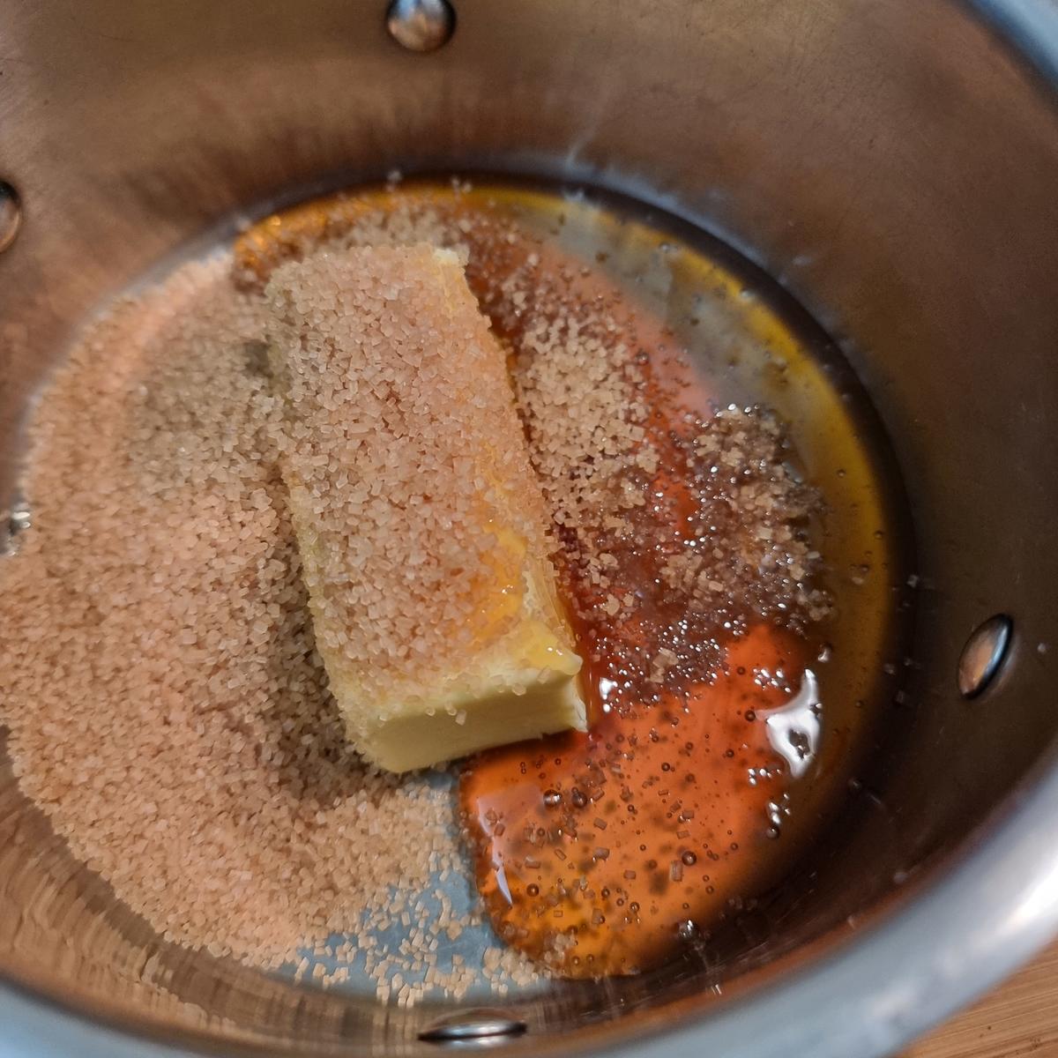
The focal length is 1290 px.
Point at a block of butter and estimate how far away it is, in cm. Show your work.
Location: (413, 508)
Opposite edges: (350, 249), (473, 749)
Apparent size = √((473 − 350)² + (749 − 249)²) = 515 px
Real size ≈ 10.0 cm
Depth = focal length × real size / apparent size = 1290 × 10.0 / 515 = 25.0 cm
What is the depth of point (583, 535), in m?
0.284
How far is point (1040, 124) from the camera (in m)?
0.240
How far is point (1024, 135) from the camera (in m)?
0.244
